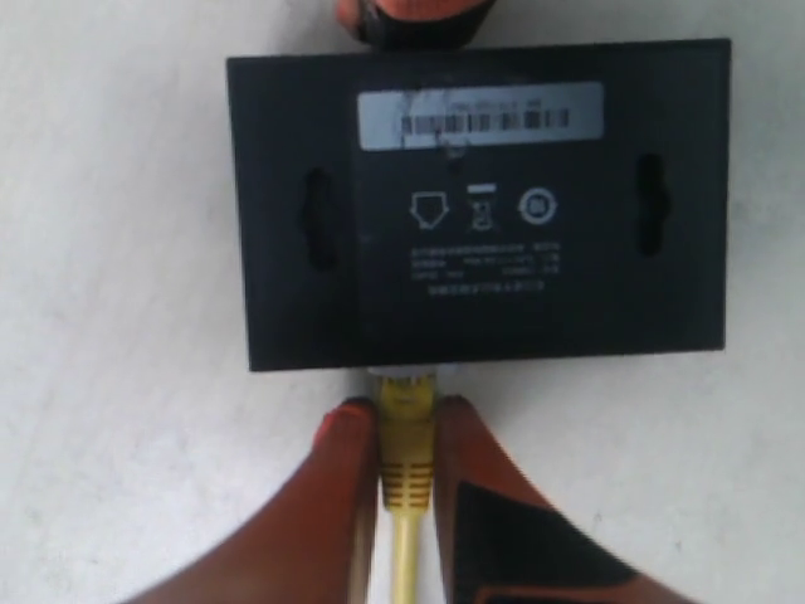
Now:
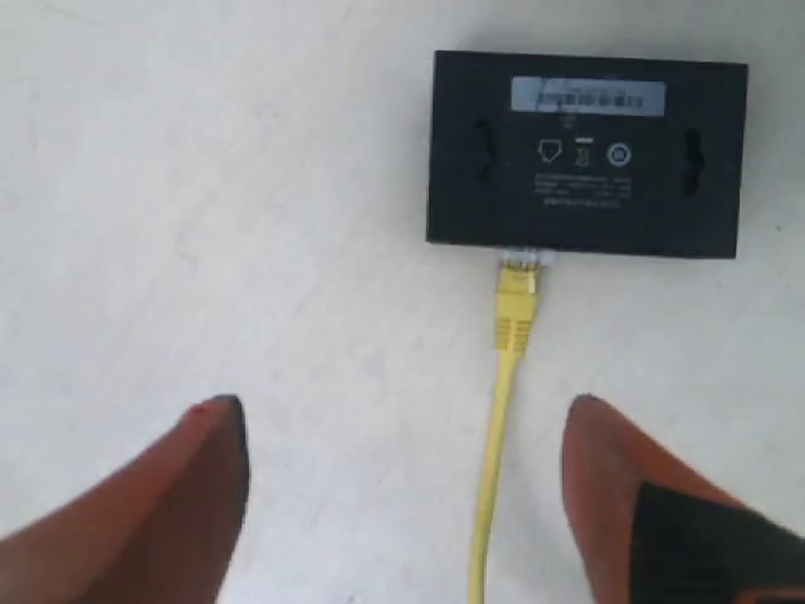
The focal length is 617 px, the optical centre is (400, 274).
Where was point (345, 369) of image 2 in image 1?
[135, 484]
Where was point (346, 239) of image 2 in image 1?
[86, 296]
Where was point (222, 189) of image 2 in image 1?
out of view
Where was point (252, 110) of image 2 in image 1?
out of view
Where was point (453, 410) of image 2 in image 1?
hidden
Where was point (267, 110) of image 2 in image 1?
out of view
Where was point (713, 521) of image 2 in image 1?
on the gripper
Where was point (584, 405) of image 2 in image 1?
on the gripper
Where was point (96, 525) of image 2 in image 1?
on the gripper
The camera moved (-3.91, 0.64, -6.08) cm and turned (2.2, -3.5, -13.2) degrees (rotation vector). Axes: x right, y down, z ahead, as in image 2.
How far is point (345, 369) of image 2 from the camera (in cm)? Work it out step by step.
Same point in image 1: (135, 484)
Lens distortion: small
With the camera's turn undone = (135, 484) rotated by (-2.2, 3.5, 13.2) degrees = (133, 443)
Parallax in x = 133 − 345 = -212 px
Pixels from centre = 133 − 400 = -267 px
Depth = (focal length × move right − pixels from centre × move ahead) / parallax = (617 × (-3.91) − (-267) × (-6.08)) / (-212) = (-2412.47 − 1623.36) / (-212) = -4035.83 / (-212) = 19.0 cm
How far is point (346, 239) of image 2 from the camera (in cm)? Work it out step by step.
Same point in image 1: (86, 296)
Lens distortion: small
With the camera's turn undone = (86, 296) rotated by (-2.2, 3.5, 13.2) degrees = (132, 253)
Parallax in x = 132 − 346 = -214 px
Pixels from centre = 132 − 400 = -268 px
Depth = (focal length × move right − pixels from centre × move ahead) / parallax = (617 × (-3.91) − (-268) × (-6.08)) / (-214) = (-2412.47 − 1629.44) / (-214) = -4041.91 / (-214) = 18.9 cm
